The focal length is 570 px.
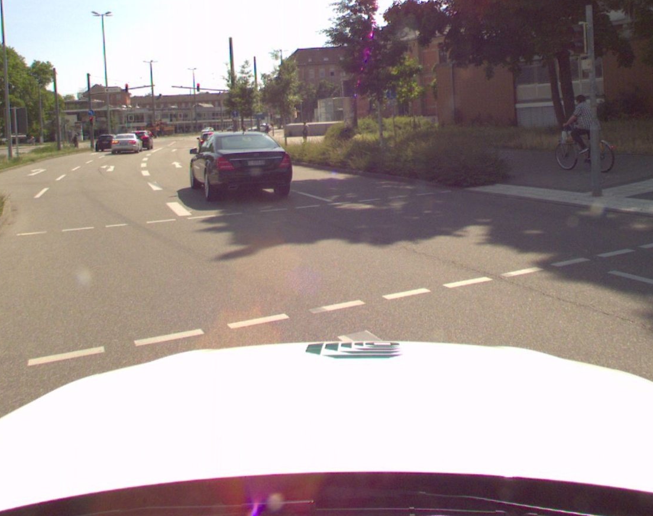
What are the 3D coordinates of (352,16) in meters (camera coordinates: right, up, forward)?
(0.80, 7.03, 16.14)

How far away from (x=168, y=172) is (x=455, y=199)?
46.5ft

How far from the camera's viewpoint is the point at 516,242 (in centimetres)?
713

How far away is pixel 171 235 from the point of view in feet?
28.7

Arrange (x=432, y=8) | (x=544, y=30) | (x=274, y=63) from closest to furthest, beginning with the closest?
(x=544, y=30)
(x=432, y=8)
(x=274, y=63)

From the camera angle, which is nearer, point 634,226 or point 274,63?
point 634,226

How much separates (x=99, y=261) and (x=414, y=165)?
9245 mm

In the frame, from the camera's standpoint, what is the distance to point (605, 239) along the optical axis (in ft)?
23.1

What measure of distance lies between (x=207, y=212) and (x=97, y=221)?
1886 millimetres

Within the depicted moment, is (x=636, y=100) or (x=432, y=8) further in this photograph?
(x=636, y=100)

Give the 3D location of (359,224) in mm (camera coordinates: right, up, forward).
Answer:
(532, 520, 8979)

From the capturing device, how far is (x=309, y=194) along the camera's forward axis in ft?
42.9

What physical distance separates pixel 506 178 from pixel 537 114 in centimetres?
2313

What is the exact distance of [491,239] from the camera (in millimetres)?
7347

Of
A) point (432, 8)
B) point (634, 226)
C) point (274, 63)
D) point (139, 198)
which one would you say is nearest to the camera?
point (634, 226)

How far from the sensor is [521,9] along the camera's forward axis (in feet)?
58.3

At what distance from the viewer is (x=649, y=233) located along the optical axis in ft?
24.0

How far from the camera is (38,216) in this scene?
1130 centimetres

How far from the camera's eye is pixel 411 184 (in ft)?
46.4

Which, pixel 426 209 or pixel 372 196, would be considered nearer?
pixel 426 209

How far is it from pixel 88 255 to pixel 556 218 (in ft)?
21.7

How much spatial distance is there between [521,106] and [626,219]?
28.9 metres

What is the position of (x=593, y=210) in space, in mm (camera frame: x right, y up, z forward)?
(4311, 740, 9173)
